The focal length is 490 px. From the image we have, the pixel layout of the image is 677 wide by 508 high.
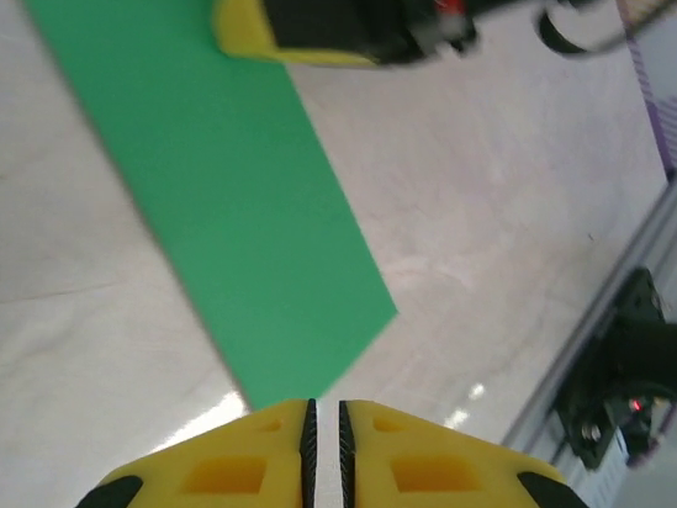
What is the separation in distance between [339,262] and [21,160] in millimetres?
138

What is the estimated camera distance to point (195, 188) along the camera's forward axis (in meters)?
0.191

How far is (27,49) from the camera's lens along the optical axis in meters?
0.156

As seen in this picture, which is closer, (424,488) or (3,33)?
(424,488)

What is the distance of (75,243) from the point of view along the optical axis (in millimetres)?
163

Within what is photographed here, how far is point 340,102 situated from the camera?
9.64 inches

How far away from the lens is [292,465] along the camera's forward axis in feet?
0.218

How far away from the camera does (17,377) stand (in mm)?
149

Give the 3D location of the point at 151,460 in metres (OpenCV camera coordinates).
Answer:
(-0.027, 0.029, 0.068)

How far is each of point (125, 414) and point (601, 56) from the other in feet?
1.638

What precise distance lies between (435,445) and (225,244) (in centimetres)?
14.4

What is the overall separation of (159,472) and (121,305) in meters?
0.120

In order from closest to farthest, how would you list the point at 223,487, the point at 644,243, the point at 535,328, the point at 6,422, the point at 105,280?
the point at 223,487, the point at 6,422, the point at 105,280, the point at 535,328, the point at 644,243

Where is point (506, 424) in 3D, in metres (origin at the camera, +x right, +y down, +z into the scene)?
(0.107, 0.110, 0.315)

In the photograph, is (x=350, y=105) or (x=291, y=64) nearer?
(x=291, y=64)

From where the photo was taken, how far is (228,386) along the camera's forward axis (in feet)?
0.641

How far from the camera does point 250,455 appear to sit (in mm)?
70

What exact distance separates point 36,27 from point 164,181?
6.6 centimetres

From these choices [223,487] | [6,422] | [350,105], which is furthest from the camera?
[350,105]

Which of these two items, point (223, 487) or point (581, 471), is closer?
point (223, 487)

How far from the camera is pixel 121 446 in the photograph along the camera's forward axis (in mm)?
168

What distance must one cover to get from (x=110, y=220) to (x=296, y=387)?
0.106 metres

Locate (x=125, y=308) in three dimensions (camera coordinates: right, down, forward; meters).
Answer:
(-0.077, 0.020, 0.172)
